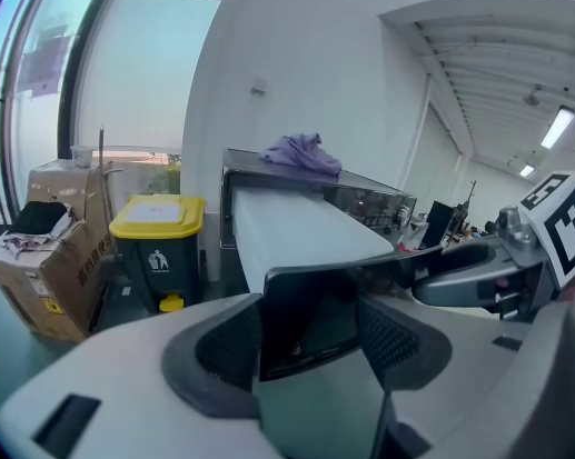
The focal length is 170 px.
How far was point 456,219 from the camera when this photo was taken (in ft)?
7.955

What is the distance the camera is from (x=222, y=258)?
30.0 cm

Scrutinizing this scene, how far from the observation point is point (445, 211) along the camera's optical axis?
2091 mm

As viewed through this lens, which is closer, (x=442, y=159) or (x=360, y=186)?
(x=360, y=186)

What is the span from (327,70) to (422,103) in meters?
1.582

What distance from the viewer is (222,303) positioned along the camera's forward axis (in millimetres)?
78

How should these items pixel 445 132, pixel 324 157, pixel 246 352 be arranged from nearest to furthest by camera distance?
pixel 246 352, pixel 324 157, pixel 445 132

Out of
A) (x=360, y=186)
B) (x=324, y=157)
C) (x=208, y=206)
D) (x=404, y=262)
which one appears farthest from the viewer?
(x=208, y=206)

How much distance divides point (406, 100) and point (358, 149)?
0.956m

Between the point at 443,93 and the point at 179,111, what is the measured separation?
130.98 inches

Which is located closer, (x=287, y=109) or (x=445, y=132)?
(x=287, y=109)

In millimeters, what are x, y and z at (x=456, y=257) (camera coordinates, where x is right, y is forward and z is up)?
(197, 140, -39)

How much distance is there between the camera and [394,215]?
0.418 meters

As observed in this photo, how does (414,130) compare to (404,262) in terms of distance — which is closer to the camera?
(404,262)

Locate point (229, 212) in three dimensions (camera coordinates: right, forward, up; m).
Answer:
(-0.098, 0.279, 0.027)

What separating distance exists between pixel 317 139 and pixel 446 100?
315.3 centimetres

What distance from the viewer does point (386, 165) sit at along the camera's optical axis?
5.032ft

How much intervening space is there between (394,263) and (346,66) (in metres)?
1.479

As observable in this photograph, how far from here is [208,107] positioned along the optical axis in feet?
2.404

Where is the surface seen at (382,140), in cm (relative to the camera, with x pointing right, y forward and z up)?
(91.7, 134.6, 87.3)

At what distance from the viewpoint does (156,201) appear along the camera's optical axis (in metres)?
0.699

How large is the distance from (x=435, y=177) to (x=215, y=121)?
4013 millimetres

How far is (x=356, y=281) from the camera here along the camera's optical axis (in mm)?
98
